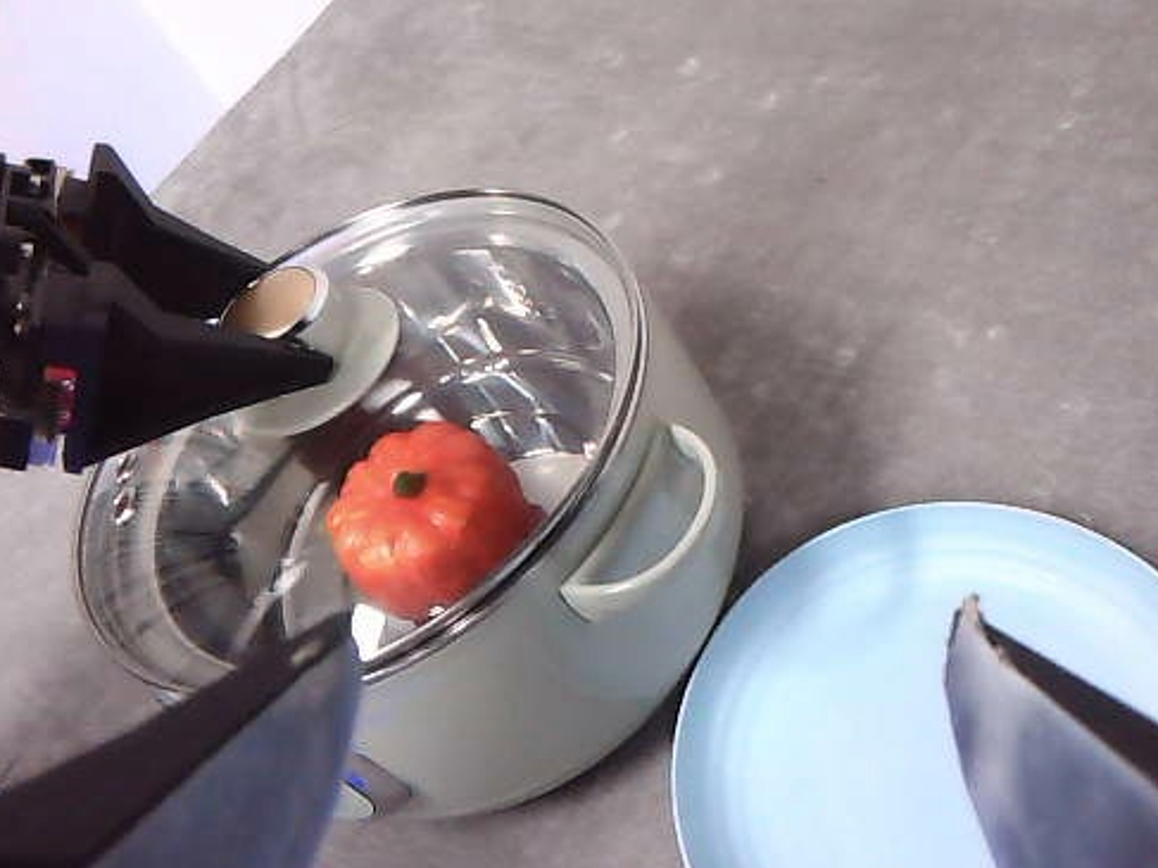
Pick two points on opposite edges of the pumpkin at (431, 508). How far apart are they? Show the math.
Actual size: about 7.5 cm
Endpoints: (350, 579), (498, 452)
Size in the image = sqrt((498 - 350)^2 + (579 - 452)^2) = 195 px
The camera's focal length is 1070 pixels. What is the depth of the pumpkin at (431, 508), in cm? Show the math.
Depth = focal length * actual size / size in the image = 1070 * 7.5 / 195 = 41.2 cm
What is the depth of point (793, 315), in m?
0.551
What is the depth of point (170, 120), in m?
1.329
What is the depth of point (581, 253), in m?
0.436
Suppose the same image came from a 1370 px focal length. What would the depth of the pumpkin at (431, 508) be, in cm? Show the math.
Depth = focal length * actual size / size in the image = 1370 * 7.5 / 195 = 52.7 cm
